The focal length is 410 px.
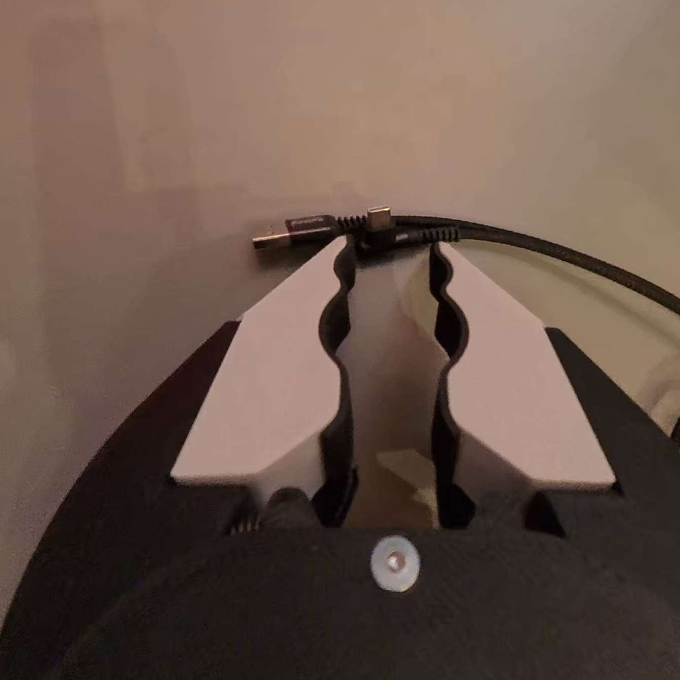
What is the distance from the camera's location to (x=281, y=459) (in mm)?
70

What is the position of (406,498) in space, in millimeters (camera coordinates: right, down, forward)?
(25, 52, 148)

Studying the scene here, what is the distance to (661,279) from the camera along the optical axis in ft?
0.506

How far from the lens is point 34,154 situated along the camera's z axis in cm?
15.1

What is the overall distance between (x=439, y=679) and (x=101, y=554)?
45 millimetres

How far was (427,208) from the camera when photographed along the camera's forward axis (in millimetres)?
154

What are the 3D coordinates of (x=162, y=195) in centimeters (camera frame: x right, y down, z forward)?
(-6.3, -5.5, 15.2)

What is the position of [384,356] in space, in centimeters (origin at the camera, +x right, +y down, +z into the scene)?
(1.8, 0.4, 15.1)

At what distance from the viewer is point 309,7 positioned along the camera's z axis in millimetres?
157

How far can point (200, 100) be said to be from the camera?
15.4cm

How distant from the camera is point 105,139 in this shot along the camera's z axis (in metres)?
0.152

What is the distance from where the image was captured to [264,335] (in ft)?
0.307

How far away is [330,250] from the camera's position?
0.120m
